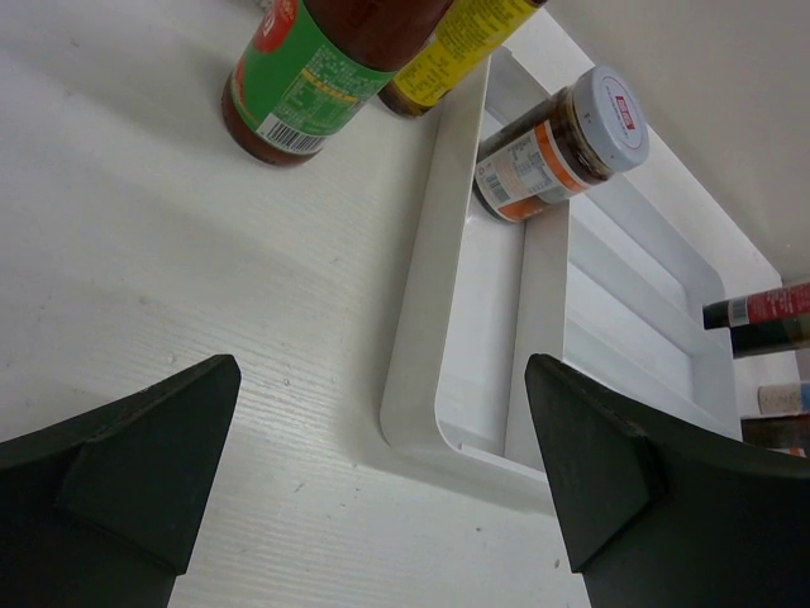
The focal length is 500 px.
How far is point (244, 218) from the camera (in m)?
0.228
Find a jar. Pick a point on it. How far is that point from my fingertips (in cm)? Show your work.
Where the fingertips would meet: at (379, 366), depth ≈ 14.9 cm
Jar: at (580, 138), depth ≈ 27.2 cm
Forward = object depth - fingertip depth = 27.2 - 14.9 = 12.3 cm
Right of the fingertips ≈ 10.7 cm
Down from the fingertips ≈ -11.2 cm
Distance = sqrt(forward^2 + right^2 + down^2) = sqrt(12.3^2 + 10.7^2 + (-11.2)^2) = 19.8 cm
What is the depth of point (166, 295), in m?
0.198
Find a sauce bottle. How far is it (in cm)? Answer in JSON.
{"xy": [319, 56], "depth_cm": 18.1}
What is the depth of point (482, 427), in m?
0.287
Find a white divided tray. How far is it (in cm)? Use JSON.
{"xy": [595, 284], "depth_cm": 40.2}
